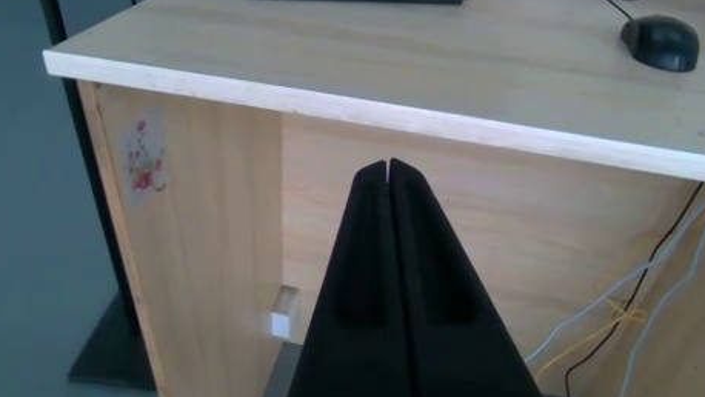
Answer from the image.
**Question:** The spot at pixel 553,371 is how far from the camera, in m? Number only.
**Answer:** 1.172

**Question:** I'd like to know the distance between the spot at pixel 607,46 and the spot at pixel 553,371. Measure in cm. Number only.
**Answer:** 93.2

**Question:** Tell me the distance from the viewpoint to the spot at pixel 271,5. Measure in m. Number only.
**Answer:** 0.442

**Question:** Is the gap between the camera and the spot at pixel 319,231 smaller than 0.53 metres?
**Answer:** no

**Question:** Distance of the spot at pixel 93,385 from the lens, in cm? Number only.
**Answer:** 112.3

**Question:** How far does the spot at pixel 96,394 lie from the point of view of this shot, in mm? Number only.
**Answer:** 1110

